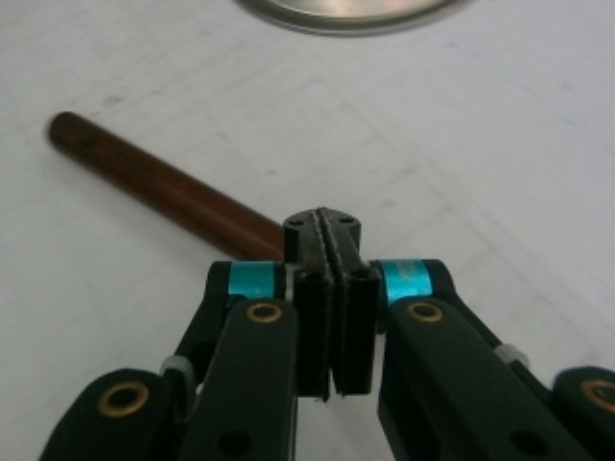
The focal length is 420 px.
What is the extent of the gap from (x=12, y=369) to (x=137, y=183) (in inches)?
2.90

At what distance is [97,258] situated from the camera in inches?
5.69

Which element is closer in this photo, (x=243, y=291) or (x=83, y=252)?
(x=243, y=291)

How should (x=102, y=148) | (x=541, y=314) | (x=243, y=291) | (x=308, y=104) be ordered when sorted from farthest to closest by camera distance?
(x=308, y=104)
(x=102, y=148)
(x=541, y=314)
(x=243, y=291)

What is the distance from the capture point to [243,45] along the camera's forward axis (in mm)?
190

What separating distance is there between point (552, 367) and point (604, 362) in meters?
0.014

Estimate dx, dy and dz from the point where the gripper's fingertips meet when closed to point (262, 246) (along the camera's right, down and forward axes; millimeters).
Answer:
(-14, -1, 19)

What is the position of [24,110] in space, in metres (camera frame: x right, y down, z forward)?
(-0.129, -0.055, 0.179)

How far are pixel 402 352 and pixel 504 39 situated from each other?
167 millimetres

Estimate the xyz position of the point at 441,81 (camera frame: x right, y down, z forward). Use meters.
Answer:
(0.054, -0.061, 0.174)

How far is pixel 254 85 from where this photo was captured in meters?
0.178

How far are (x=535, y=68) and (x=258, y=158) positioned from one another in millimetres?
117

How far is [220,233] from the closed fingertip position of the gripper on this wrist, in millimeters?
38

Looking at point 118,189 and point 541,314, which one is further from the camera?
point 118,189

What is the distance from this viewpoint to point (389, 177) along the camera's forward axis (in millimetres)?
154

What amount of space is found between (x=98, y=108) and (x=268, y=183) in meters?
0.088

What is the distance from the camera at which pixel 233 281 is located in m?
0.080

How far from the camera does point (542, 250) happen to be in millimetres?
139

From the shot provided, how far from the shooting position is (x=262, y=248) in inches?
5.18

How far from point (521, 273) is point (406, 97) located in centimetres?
8.1

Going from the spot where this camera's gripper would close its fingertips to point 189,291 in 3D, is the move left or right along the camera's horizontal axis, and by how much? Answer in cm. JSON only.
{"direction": "left", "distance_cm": 4.0}

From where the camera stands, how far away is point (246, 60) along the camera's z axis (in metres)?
0.185

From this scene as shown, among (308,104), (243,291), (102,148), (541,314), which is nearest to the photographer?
(243,291)

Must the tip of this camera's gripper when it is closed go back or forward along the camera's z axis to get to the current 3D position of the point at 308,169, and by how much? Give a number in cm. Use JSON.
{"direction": "forward", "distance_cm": 4.5}

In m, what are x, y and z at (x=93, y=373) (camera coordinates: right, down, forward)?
(-0.068, 0.045, 0.127)

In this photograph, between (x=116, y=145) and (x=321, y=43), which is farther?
(x=321, y=43)

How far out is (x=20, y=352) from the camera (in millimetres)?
130
